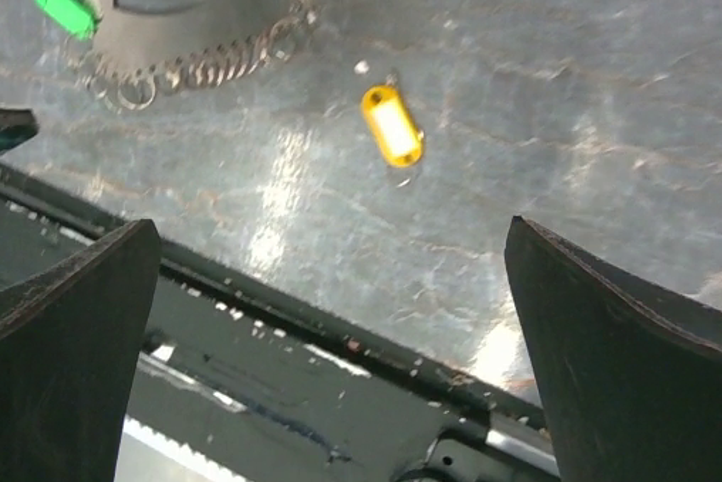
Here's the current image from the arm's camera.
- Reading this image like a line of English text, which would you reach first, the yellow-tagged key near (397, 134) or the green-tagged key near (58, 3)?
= the green-tagged key
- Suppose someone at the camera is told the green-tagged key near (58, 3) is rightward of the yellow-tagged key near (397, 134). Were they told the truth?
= no
